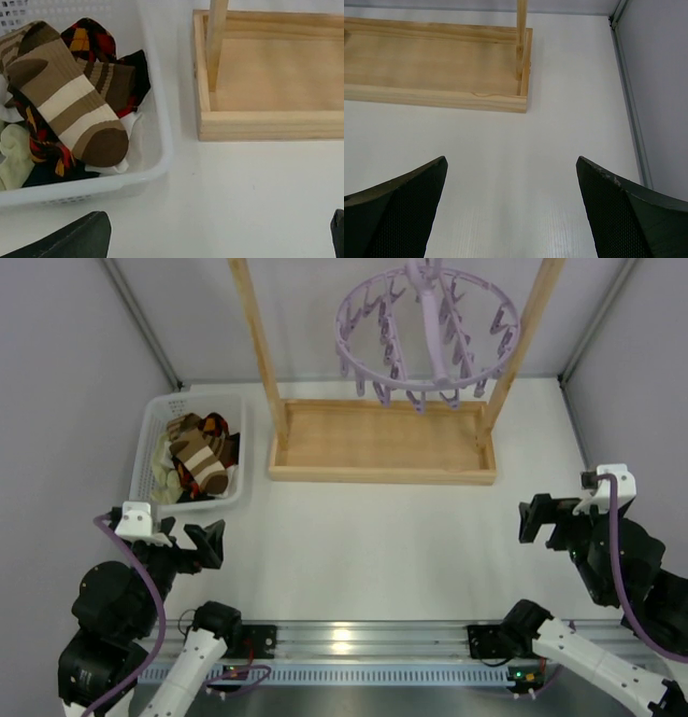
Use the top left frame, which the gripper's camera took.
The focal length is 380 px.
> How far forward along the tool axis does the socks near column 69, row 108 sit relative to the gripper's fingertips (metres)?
roughly 0.285 metres
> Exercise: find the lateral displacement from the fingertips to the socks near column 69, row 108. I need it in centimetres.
left 18.7 centimetres
